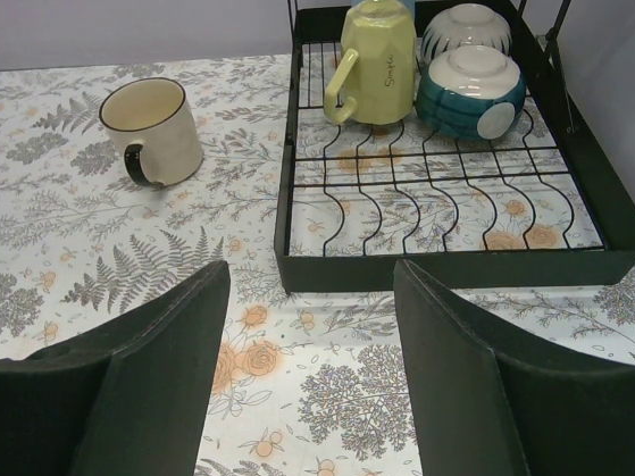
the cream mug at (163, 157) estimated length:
11.6 centimetres.
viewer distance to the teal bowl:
44.3 centimetres.
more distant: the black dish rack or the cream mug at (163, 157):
The cream mug.
